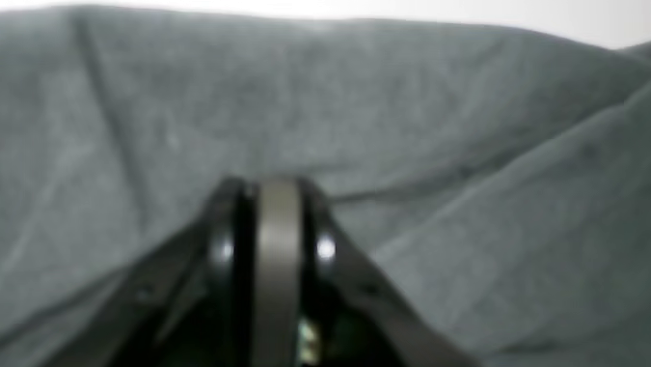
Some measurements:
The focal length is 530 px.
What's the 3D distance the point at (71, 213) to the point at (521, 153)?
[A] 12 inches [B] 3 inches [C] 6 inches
C
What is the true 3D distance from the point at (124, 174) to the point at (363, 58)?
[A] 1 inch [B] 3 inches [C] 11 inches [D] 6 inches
B
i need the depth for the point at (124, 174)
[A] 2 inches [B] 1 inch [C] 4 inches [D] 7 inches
C
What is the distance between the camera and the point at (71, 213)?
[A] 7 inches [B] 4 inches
B
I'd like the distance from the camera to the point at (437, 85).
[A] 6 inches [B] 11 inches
A
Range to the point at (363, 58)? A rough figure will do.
6 inches
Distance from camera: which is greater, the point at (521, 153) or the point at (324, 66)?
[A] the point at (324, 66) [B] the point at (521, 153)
B
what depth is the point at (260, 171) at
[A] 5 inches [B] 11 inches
A
